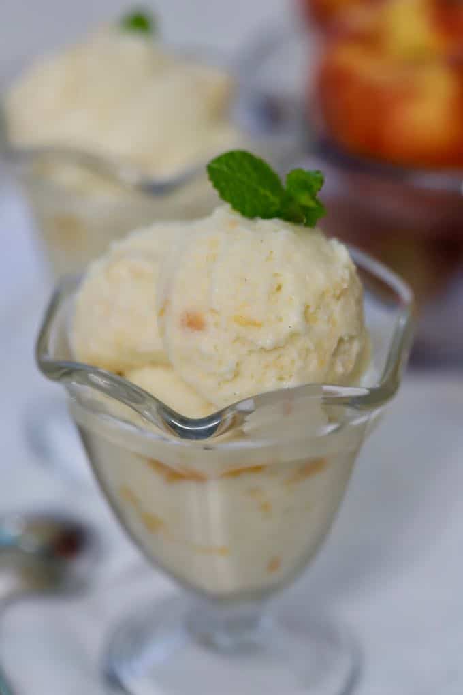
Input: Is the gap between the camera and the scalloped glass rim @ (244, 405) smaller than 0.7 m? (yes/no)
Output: Yes.
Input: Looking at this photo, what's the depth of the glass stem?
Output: 0.433 m.
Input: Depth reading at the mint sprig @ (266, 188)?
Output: 0.371 m.
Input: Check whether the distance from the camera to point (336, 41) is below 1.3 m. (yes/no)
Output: Yes.
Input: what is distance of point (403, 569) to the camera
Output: 0.452 m.
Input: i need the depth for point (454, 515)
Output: 0.473 m.
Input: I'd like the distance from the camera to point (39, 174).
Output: 0.516 m.
